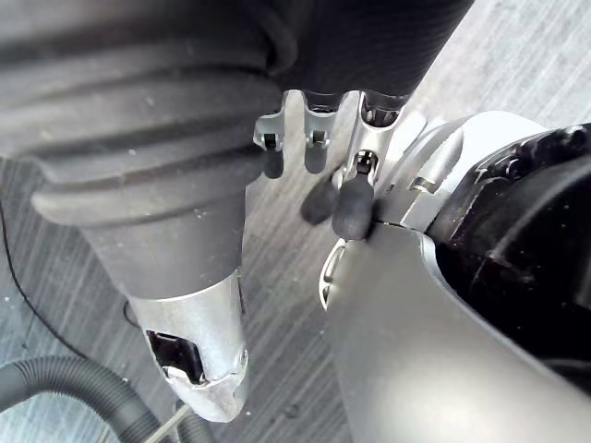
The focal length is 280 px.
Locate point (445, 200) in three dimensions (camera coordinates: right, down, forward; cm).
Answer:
(5.6, -1.1, 10.1)

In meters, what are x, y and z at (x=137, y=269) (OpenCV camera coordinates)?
(-0.024, 0.006, 0.044)

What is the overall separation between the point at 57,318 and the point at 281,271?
0.67 m

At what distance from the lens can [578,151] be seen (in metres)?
0.08

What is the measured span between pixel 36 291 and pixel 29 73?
103.5 centimetres

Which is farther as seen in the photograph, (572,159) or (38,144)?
(572,159)

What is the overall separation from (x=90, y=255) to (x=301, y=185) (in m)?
0.58

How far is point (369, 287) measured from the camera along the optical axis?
105 mm

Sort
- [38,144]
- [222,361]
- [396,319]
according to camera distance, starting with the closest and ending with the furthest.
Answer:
[38,144] → [222,361] → [396,319]

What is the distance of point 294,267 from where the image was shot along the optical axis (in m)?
0.66

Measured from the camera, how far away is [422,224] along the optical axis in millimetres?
102

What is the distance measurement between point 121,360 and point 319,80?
95.9 cm

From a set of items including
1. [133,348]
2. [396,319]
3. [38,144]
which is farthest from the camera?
[133,348]

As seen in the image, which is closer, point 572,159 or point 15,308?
point 572,159

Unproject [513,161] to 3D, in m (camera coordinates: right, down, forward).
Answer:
(0.073, -0.023, 0.091)

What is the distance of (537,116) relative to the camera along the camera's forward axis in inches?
20.87

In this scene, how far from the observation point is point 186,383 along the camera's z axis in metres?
0.06

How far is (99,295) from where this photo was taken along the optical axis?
0.76m

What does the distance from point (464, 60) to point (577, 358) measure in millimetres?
637

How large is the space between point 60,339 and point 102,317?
7.03 inches

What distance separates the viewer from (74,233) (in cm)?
72.8

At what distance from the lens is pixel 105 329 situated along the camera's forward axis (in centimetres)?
78.1
